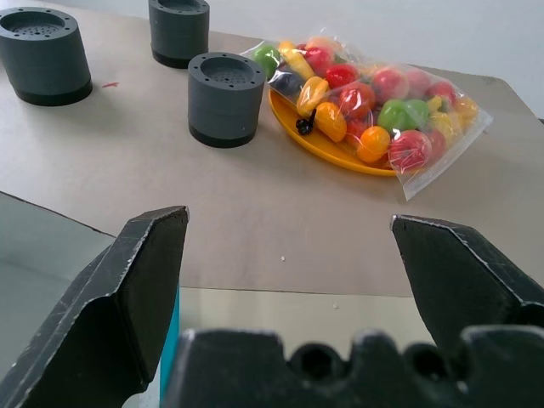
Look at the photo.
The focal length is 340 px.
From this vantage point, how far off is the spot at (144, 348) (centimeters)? Looks like 6.3 centimetres.
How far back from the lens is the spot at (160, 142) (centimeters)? Somewhere near 33.7 centimetres.
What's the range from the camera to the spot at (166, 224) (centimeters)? I'd estimate 7.9 centimetres.
